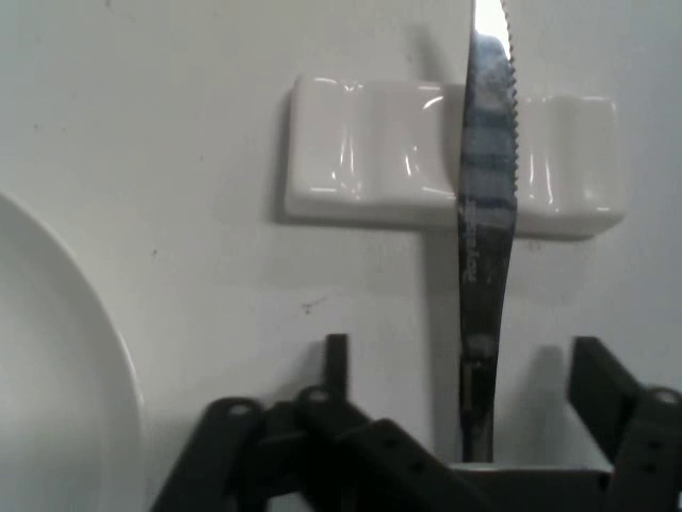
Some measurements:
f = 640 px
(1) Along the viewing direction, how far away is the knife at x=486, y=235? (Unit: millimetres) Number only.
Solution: 182
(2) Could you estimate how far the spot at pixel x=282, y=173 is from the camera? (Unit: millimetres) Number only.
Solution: 198
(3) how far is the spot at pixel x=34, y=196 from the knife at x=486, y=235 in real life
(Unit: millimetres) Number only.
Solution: 132
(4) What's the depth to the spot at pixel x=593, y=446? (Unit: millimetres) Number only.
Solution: 193
